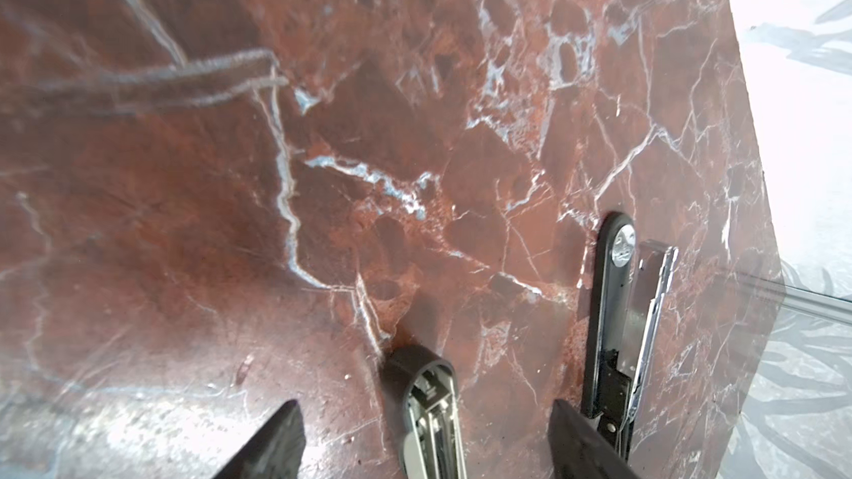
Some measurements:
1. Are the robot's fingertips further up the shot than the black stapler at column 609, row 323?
no
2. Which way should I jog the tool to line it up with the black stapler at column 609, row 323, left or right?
right
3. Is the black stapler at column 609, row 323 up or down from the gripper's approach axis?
down
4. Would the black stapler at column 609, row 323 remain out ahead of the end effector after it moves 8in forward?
no
